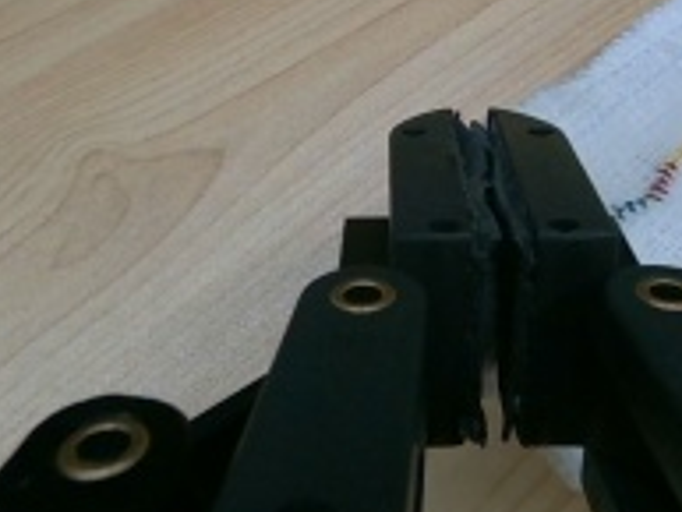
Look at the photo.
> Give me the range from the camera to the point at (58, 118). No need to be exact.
about 0.16 m
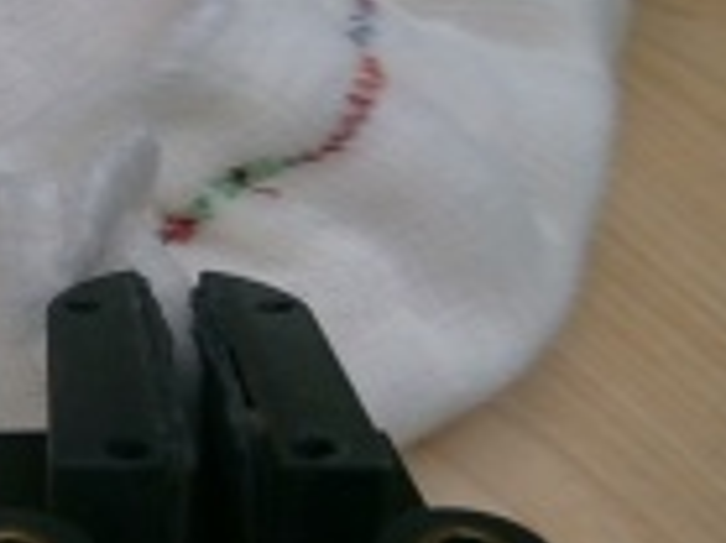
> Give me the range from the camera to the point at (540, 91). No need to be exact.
about 0.18 m
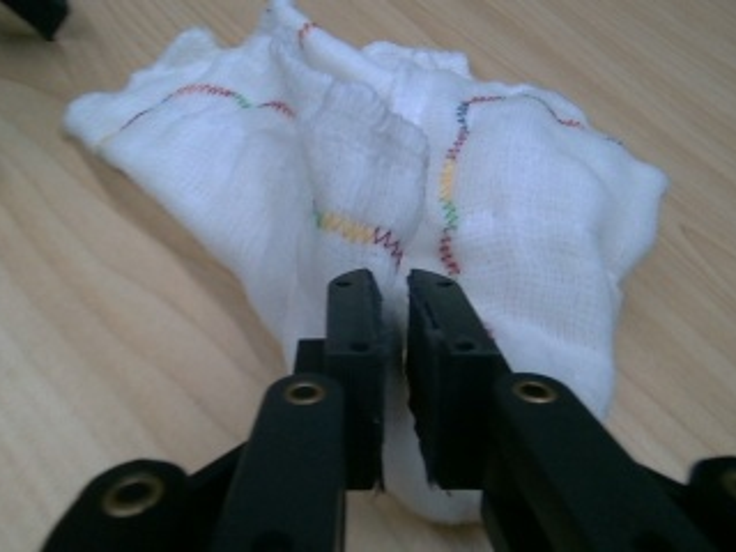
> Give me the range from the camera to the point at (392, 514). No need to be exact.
about 0.13 m
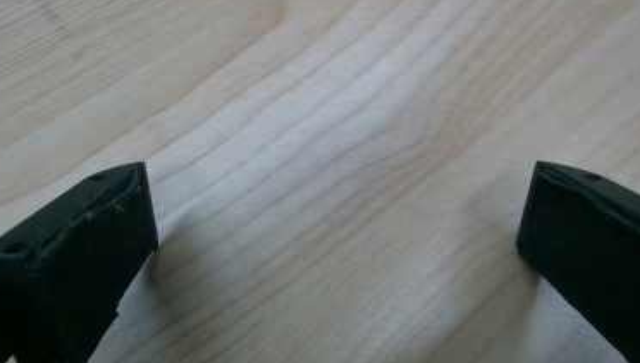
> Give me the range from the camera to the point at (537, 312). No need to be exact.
about 0.09 m
